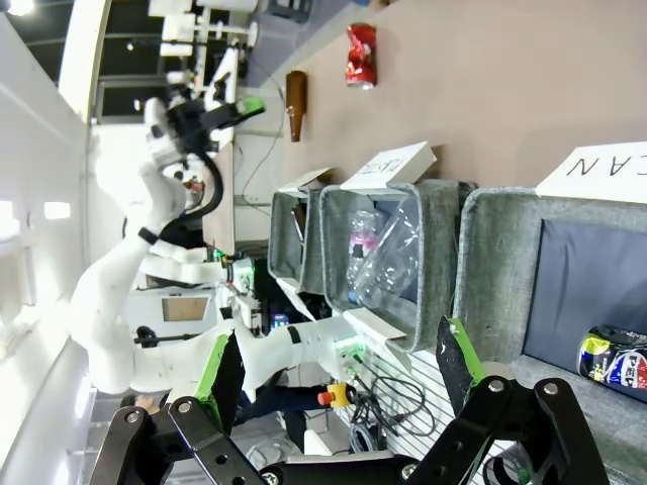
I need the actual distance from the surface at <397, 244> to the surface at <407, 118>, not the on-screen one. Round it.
The surface at <407, 118> lies at a distance from the surface at <397, 244> of about 0.2 metres.
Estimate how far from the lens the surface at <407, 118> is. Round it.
The z-distance from the camera to the surface at <407, 118> is 0.6 metres.
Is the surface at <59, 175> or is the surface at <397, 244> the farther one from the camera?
Of the surface at <59, 175> and the surface at <397, 244>, the one with the larger depth is the surface at <59, 175>.
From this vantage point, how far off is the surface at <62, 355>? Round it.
Along the camera's viewing axis, the surface at <62, 355> is 3.0 metres out.
